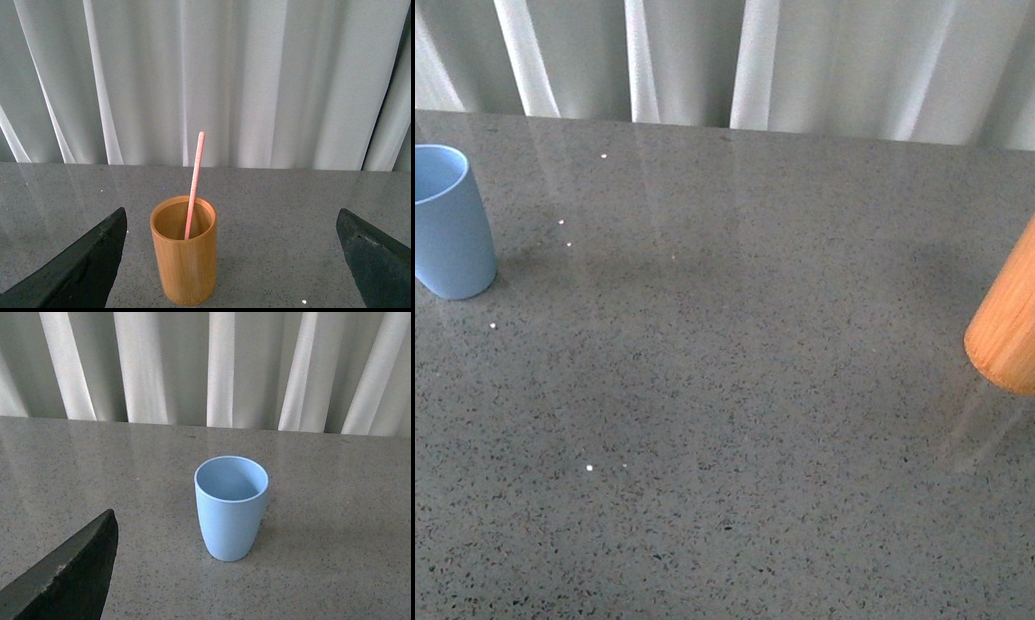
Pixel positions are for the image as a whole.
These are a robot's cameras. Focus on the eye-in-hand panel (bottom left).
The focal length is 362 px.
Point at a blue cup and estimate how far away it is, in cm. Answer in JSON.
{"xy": [231, 506], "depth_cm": 34.9}
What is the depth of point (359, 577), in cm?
40.4
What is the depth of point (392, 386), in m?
0.62
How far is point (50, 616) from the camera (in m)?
0.07
